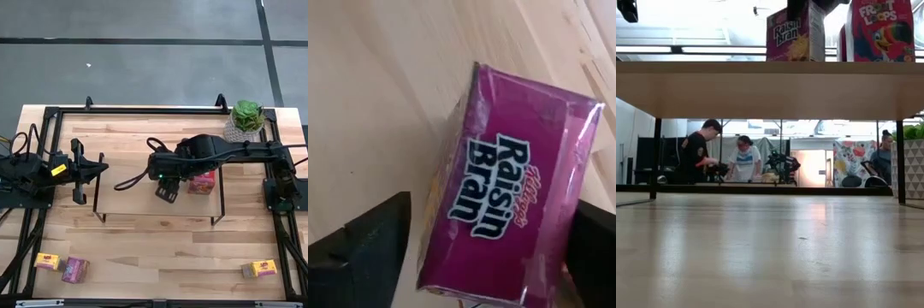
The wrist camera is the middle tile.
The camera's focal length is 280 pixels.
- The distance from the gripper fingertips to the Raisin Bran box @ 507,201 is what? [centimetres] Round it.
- 3 centimetres
